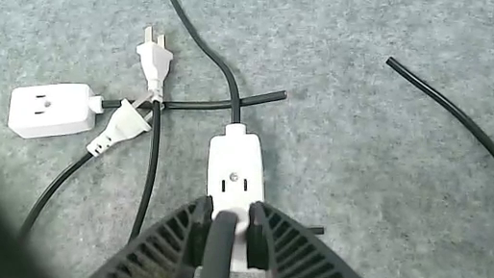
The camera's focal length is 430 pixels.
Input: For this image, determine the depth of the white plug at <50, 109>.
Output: Estimated at 27.5 centimetres.
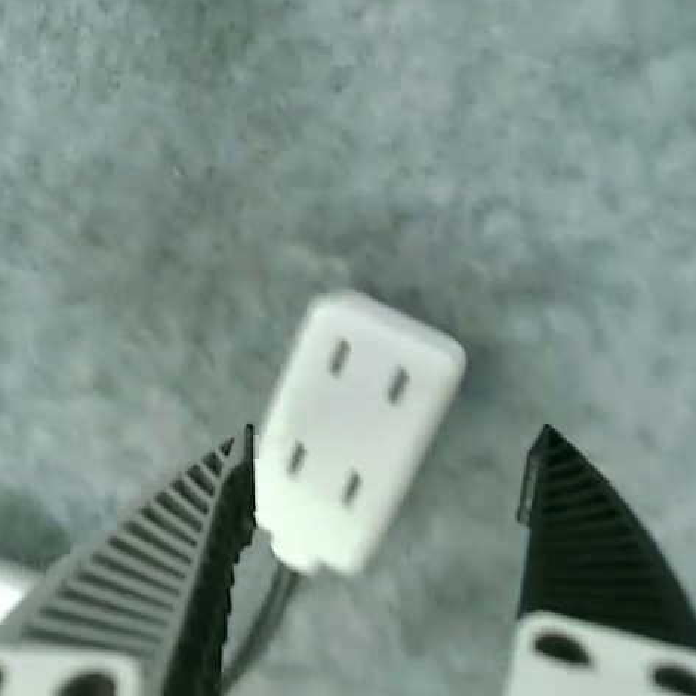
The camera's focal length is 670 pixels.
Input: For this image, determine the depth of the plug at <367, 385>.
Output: Estimated at 13.2 centimetres.
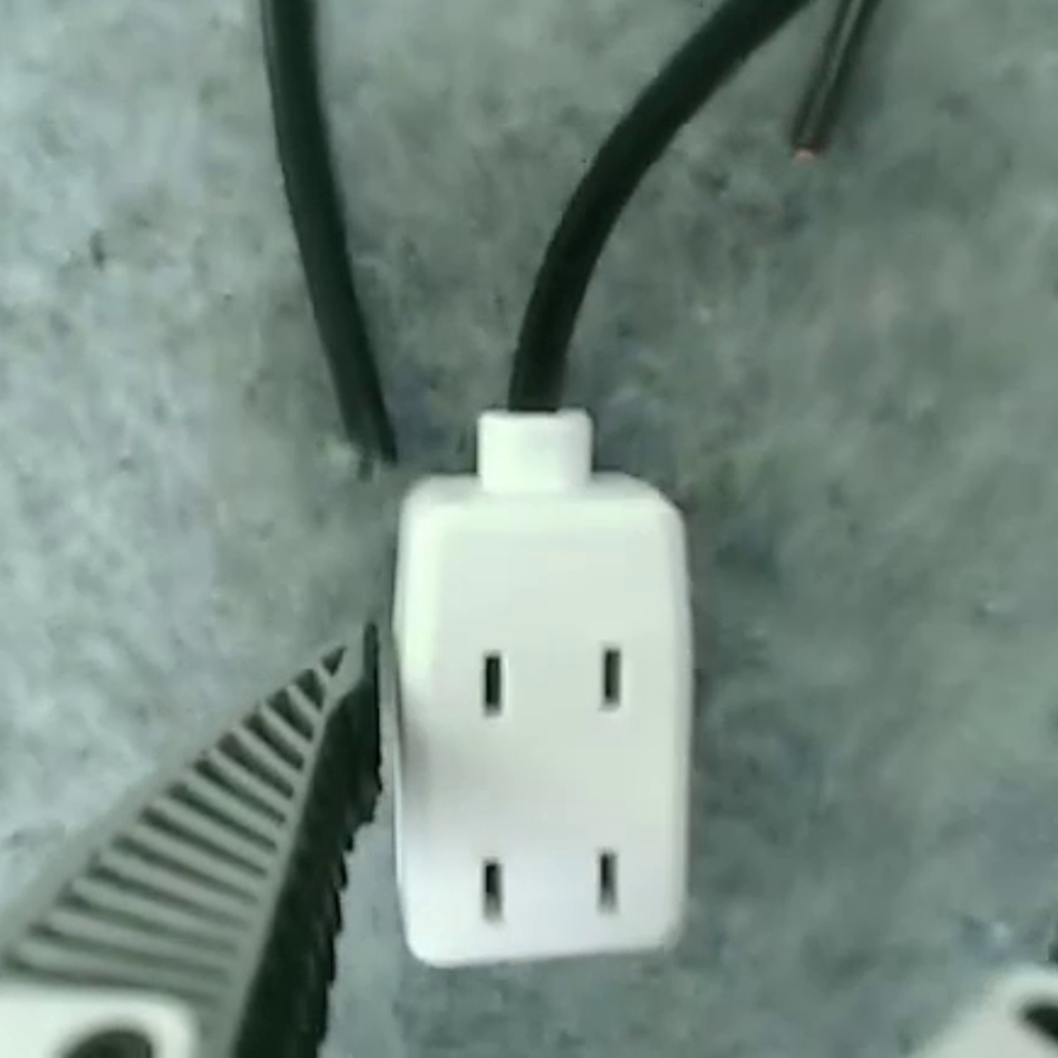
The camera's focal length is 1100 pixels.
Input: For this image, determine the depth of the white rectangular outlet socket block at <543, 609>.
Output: Estimated at 10.5 centimetres.
